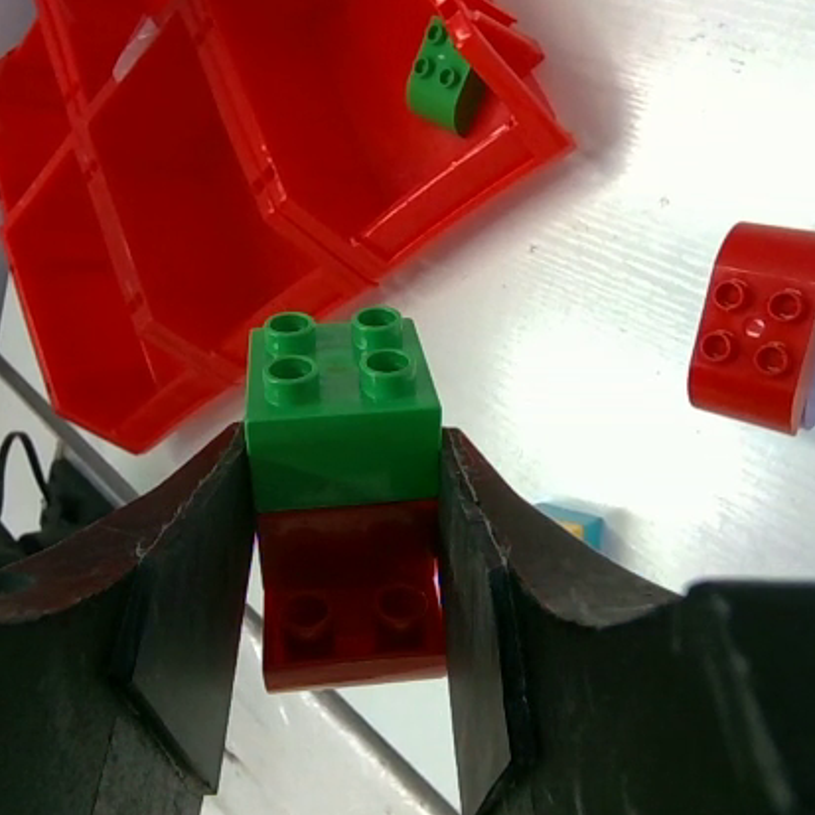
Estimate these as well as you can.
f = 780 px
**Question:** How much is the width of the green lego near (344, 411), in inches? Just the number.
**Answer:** 1.2

